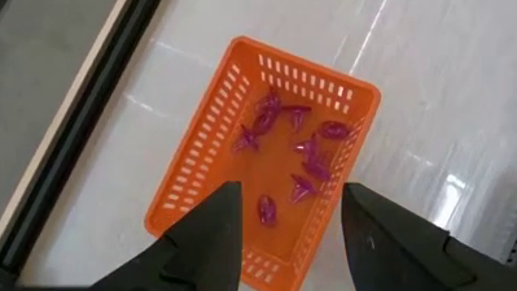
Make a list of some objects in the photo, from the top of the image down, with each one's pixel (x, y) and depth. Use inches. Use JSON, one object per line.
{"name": "purple wrapped candy", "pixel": [271, 100], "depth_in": 13.6}
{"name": "purple wrapped candy", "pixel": [297, 113], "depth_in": 13.4}
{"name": "purple wrapped candy", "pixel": [266, 120], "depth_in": 13.5}
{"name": "purple wrapped candy", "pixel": [329, 129], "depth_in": 13.1}
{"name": "purple wrapped candy", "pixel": [246, 139], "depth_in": 13.5}
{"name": "purple wrapped candy", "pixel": [309, 147], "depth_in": 13.1}
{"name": "purple wrapped candy", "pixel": [312, 166], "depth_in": 12.9}
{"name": "purple wrapped candy", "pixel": [302, 187], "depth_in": 12.8}
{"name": "purple wrapped candy", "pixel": [266, 208], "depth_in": 13.0}

